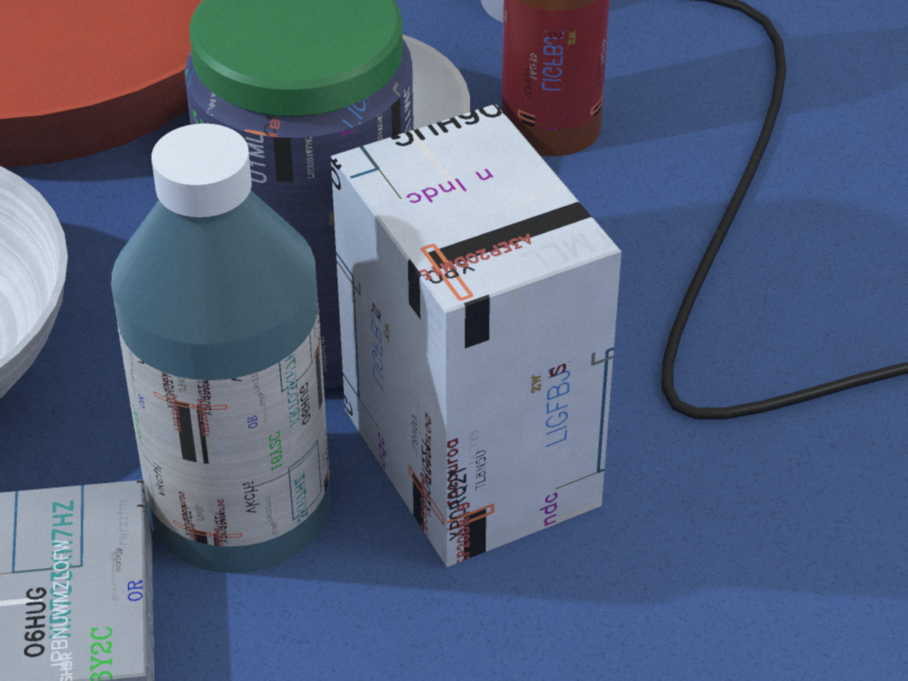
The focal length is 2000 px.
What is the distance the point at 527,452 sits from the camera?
692 mm

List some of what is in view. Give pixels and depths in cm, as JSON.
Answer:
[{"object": "box", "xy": [474, 329], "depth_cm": 63.7}]

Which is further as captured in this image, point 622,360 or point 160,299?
point 622,360

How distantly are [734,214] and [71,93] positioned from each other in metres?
0.303

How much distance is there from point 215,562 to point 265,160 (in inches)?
5.64

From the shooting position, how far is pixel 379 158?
0.679 m

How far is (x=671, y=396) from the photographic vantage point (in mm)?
769

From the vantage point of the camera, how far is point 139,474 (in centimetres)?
74.6

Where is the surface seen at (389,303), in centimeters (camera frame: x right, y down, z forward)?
(-2.2, -1.2, 67.5)

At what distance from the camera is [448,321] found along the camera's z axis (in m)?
0.629

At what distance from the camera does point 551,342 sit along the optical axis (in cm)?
66.0

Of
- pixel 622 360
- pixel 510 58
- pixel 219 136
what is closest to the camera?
pixel 219 136

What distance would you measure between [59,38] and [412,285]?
14.07 inches

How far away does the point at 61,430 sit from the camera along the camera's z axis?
0.762 meters

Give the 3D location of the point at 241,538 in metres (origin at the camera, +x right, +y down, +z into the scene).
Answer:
(-0.074, 0.069, 0.700)

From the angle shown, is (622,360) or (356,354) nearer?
(356,354)

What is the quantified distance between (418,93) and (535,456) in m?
0.245

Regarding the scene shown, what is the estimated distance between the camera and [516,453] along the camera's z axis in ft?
2.262
